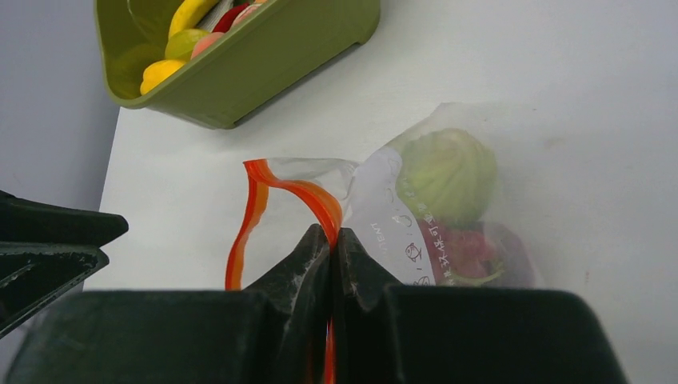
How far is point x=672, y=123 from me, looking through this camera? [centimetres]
33.2 centimetres.
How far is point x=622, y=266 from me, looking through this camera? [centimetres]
32.7 centimetres.
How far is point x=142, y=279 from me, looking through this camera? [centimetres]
59.3 centimetres.
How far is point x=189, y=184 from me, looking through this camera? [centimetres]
58.9 centimetres.
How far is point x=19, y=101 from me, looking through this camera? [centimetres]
59.0 centimetres.
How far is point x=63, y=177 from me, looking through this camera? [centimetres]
64.9 centimetres.
